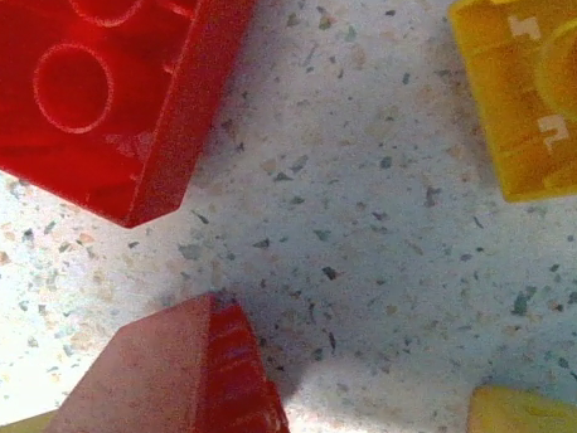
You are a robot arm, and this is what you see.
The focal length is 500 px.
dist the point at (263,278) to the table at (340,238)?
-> 17 mm
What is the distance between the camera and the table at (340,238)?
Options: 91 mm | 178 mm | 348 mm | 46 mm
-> 91 mm
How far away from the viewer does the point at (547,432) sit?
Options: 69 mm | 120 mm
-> 69 mm
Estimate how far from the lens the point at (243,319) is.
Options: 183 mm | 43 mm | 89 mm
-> 89 mm
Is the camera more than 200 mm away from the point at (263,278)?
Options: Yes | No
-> No
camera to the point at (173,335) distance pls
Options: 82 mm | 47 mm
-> 82 mm
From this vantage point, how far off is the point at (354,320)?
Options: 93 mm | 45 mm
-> 93 mm
